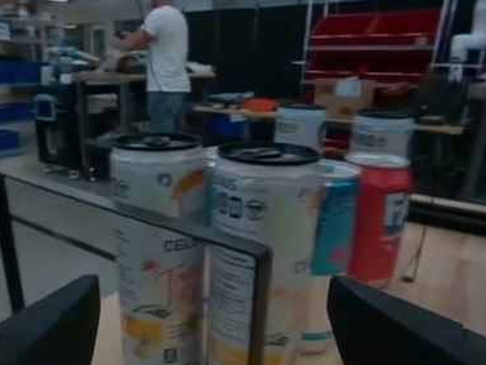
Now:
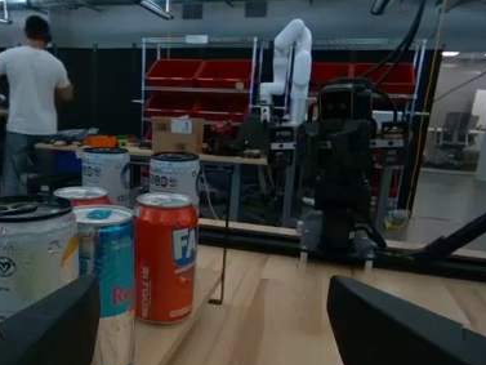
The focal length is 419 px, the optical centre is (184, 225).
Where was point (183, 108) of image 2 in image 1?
[349, 70]
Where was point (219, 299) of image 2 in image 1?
[411, 277]
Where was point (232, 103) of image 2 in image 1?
[408, 63]
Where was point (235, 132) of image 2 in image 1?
[410, 95]
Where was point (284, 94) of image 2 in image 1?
[483, 49]
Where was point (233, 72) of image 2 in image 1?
[415, 26]
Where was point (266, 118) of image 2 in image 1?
[456, 78]
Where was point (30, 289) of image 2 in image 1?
[276, 236]
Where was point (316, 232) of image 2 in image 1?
out of view
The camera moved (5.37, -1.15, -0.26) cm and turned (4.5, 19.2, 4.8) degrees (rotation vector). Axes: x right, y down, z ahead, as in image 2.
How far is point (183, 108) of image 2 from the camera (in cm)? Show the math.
Match in image 1: (349, 70)
Lens distortion: small
Corrected for the turn = (349, 70) rotated by (-4.5, -19.2, -4.8) degrees = (188, 109)
Parallax in x = 188 - 183 = 5 px, too small to triangulate
Depth ≈ 380.0 cm
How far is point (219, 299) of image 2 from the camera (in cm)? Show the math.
Match in image 1: (411, 277)
Lens distortion: small
Corrected for the turn = (411, 277) rotated by (-4.5, -19.2, -4.8) degrees = (258, 292)
Parallax in x = 258 - 219 = 39 px
Pixels from centre = 258 - 184 = 74 px
Depth = (focal length × move right - pixels from centre × move ahead) / parallax = (419 × 5.37 - 74 × (-0.26)) / 39 = (2250.03 - (-19.24)) / 39 = 2269.27 / 39 = 58.2 cm
